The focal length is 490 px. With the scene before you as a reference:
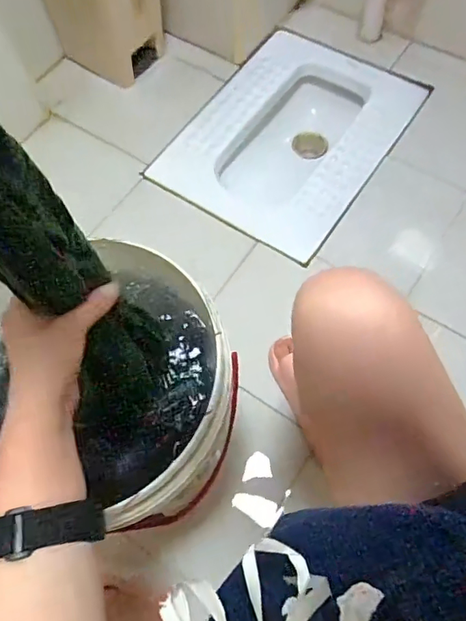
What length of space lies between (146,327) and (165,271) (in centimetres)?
7.2

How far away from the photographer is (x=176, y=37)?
122.0 centimetres

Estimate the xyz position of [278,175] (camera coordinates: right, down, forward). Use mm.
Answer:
(104, -305, 1110)

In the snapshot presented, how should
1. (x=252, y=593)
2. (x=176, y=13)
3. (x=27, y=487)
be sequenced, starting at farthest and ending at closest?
(x=176, y=13)
(x=27, y=487)
(x=252, y=593)

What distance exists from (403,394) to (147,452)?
264mm

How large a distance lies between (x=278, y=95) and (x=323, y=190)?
298 millimetres

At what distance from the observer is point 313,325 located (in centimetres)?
43.6

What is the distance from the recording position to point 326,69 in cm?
115.9

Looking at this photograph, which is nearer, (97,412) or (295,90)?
(97,412)

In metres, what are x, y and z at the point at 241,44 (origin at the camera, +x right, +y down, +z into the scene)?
(0.022, -0.670, 1.237)

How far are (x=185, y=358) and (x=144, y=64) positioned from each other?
34.80 inches

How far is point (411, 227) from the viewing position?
919 mm

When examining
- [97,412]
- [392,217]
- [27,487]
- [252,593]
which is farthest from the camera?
[392,217]

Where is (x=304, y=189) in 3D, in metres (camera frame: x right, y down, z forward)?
(0.154, -0.260, 1.058)

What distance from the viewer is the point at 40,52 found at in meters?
1.049

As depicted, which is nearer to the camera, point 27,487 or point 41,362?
point 27,487

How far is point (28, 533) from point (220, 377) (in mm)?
244

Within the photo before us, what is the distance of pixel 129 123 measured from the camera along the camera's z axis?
1276 millimetres

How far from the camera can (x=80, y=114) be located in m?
1.185

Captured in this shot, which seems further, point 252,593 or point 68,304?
point 68,304

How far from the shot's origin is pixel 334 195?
1.014m

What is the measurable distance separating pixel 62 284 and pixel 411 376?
28.7 cm

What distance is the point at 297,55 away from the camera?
1.159 m
